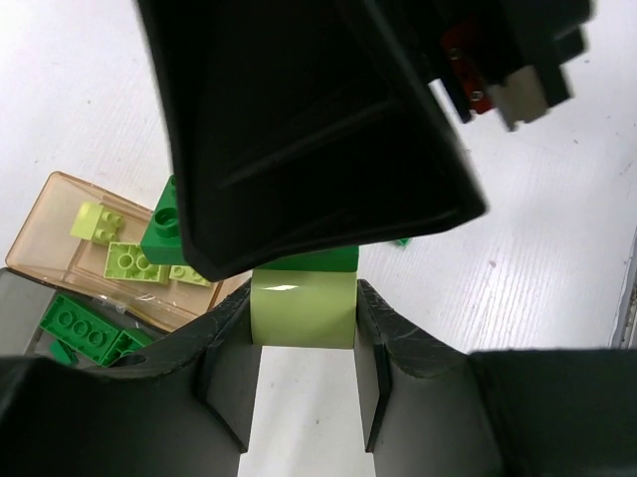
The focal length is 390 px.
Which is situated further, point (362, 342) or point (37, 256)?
point (37, 256)

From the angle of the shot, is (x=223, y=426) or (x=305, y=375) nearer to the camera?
(x=223, y=426)

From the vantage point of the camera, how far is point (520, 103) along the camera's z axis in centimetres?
6.1

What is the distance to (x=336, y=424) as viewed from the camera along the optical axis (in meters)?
0.33

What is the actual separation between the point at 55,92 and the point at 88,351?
25.5 cm

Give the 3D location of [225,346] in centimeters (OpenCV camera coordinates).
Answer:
(-2.2, 2.4, 9.1)

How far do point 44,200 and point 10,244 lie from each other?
0.10 meters

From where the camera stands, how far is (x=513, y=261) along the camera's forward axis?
35.0 cm

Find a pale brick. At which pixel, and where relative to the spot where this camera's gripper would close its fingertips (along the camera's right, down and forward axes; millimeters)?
(303,323), offset (0, 7, -33)

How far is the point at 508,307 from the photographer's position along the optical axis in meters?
0.34

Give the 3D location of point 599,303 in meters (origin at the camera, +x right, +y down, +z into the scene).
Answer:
(0.248, 0.053, 0.343)

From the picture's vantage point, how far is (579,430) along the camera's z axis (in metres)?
0.03

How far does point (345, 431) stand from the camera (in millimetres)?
324

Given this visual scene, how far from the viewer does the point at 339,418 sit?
32.6cm

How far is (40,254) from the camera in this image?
312 millimetres

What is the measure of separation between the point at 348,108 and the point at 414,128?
1.2 cm

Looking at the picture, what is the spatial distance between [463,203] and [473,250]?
12.18 inches

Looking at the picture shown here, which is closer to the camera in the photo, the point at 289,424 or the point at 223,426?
the point at 223,426
